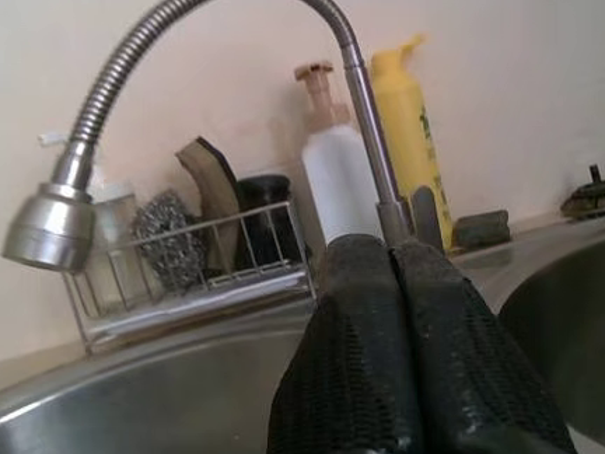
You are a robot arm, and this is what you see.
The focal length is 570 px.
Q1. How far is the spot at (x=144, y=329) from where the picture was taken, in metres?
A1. 0.482 metres

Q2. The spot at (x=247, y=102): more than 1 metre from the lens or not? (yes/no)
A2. no

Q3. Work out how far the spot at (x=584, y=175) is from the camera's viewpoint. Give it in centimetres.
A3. 52.7 centimetres

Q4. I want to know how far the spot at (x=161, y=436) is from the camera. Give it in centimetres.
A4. 44.4 centimetres

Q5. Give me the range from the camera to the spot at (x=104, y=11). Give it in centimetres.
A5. 51.2 centimetres

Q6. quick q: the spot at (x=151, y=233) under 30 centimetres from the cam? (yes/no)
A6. no

